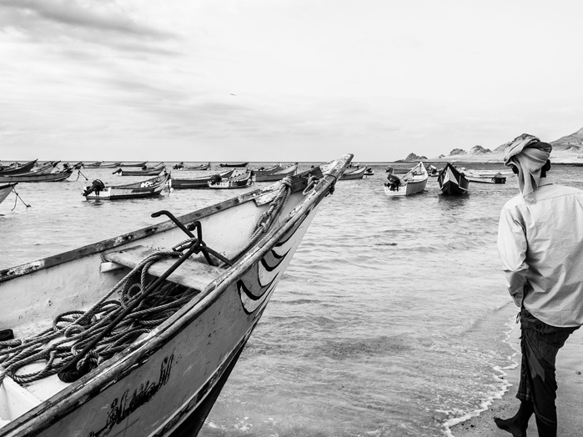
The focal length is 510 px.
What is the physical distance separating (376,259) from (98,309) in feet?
27.7

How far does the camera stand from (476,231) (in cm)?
1669

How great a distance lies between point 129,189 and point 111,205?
2.55m

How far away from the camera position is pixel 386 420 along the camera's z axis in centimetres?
416

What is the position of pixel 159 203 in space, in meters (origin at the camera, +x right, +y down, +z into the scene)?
(-7.97, -0.92, 30.02)

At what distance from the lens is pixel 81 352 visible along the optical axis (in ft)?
9.83

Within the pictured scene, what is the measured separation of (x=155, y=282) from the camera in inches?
136

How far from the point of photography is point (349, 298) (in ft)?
26.0

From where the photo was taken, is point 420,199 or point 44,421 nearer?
point 44,421

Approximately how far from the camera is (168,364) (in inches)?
100

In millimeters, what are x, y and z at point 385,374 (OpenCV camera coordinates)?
(854, 1453, 5097)

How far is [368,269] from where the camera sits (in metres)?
10.2

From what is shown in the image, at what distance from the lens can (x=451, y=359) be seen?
547 centimetres

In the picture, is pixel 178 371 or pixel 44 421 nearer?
pixel 44 421

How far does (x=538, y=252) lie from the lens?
2.96 m

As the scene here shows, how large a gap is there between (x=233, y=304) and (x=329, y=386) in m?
2.11

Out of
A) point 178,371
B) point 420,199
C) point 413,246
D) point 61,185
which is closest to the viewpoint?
point 178,371

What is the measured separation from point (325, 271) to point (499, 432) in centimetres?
611

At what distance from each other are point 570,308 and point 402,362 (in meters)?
2.68

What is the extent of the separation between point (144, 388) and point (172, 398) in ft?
1.20

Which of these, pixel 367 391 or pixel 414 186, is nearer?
pixel 367 391

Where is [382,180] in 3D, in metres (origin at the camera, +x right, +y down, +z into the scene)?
(10.19, -4.47, 60.92)

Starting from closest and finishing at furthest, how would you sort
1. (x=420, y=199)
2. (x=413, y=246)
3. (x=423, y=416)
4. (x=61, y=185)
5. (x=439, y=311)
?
1. (x=423, y=416)
2. (x=439, y=311)
3. (x=413, y=246)
4. (x=420, y=199)
5. (x=61, y=185)
